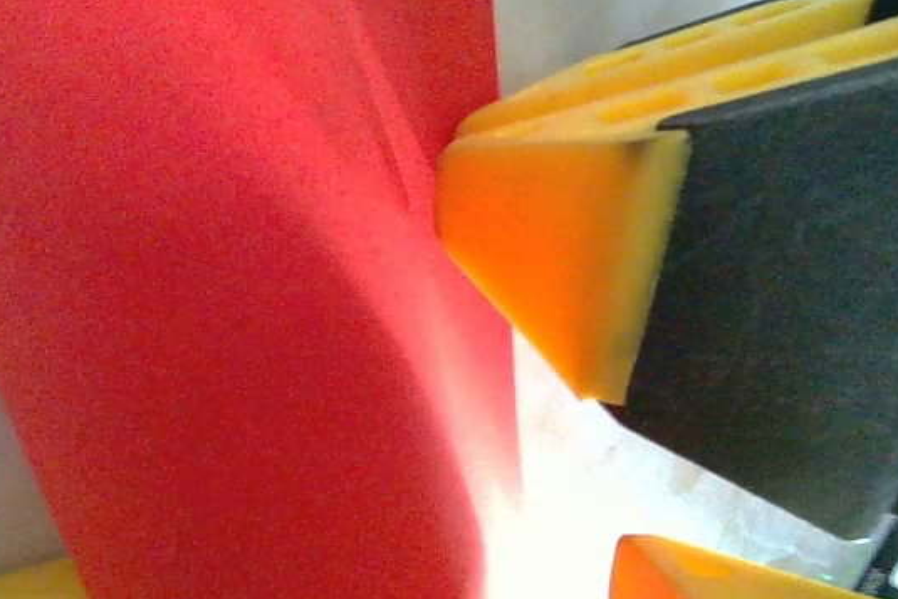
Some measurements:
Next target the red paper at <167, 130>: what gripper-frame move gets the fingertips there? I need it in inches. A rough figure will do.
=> Left by 1 in; up by 2 in; forward by 1 in
